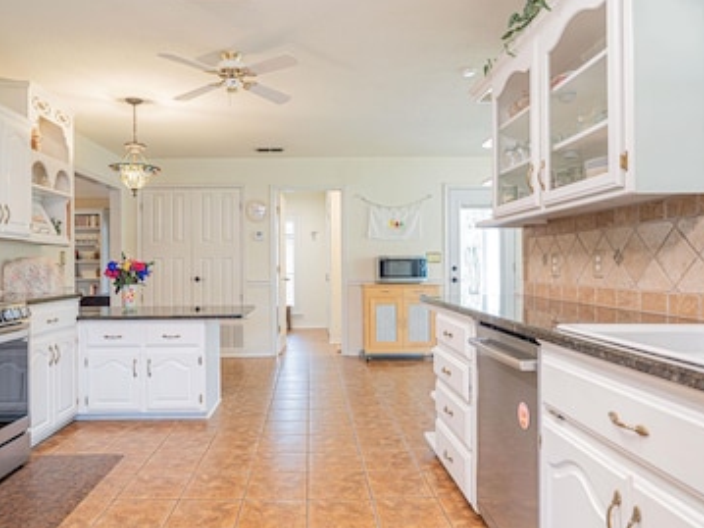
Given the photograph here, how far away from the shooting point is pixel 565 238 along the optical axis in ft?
8.99

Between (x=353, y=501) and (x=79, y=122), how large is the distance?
409 centimetres

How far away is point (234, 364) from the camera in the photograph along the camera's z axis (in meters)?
6.06

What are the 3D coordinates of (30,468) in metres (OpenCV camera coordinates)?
(-1.78, 1.12, 2.85)

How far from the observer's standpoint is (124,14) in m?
2.70

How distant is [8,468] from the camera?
8.91 feet

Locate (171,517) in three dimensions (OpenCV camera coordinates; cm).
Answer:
(-80, 112, 232)

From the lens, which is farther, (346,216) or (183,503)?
(346,216)

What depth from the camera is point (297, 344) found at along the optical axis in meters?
7.65

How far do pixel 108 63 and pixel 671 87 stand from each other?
3142 mm

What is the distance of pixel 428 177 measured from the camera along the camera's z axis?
661 centimetres

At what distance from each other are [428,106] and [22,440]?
3.72 metres

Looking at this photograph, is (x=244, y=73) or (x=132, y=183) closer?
(x=244, y=73)

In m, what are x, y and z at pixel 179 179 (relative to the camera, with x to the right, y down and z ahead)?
(-2.14, -1.04, 6.42)

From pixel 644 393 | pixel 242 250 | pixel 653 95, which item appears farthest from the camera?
pixel 242 250

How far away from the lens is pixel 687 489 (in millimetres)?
987

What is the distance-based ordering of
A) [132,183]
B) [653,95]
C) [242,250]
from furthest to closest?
[242,250] > [132,183] > [653,95]

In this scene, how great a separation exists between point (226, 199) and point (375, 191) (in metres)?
1.84

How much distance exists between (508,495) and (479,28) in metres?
2.39

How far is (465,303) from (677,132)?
125 centimetres

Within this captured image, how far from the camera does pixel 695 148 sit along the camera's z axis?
64.6 inches

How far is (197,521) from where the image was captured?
2.29 meters

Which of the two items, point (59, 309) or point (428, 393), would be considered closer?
point (59, 309)
